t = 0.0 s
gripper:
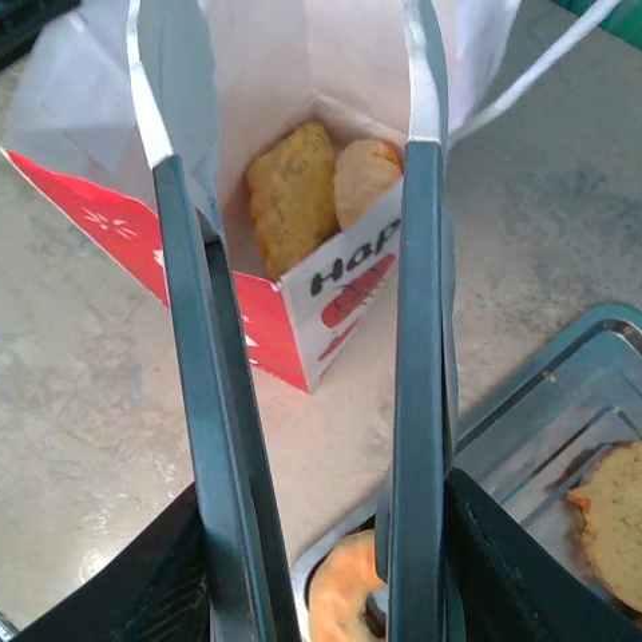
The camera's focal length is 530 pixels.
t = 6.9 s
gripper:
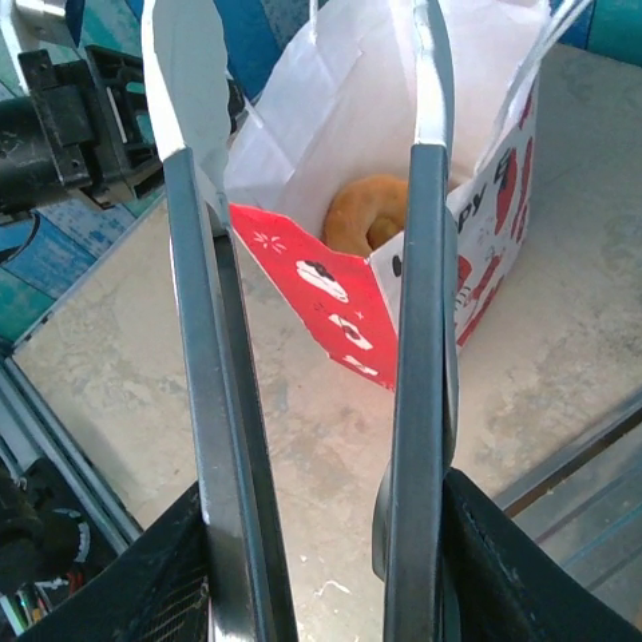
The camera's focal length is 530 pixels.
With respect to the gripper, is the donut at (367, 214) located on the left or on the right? right
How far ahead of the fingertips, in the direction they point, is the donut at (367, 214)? 14.0 inches
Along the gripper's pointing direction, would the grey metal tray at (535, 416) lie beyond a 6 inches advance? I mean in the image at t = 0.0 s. yes
